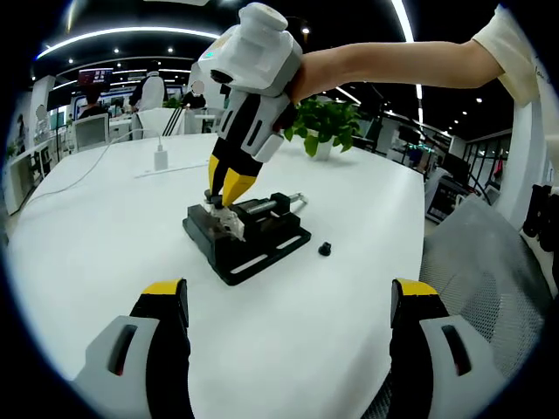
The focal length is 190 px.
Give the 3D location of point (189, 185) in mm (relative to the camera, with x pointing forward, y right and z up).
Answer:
(363, -212, 40)

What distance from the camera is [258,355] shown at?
11.3 centimetres

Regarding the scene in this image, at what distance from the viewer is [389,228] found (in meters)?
0.35

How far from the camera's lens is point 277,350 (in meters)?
0.12

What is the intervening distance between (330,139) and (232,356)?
2.559ft

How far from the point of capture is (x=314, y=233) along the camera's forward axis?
0.961 feet

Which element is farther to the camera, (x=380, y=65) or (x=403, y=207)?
(x=403, y=207)

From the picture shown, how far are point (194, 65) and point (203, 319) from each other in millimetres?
6114

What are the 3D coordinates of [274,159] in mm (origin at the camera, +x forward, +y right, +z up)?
(676, -44, 166)

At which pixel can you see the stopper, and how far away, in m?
[325,249], 0.247 m

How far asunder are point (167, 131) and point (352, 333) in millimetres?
1214

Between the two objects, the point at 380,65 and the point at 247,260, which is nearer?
the point at 380,65

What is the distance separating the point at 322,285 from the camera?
0.20 meters

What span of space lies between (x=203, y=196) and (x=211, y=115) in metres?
3.17

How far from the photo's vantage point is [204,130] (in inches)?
118.70

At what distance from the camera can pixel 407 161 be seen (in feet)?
13.19

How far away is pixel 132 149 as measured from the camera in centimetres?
55.3

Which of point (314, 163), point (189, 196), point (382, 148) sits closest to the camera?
point (189, 196)

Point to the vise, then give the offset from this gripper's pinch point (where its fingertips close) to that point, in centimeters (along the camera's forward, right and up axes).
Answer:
[249, 238], offset (9.5, -4.7, 1.8)
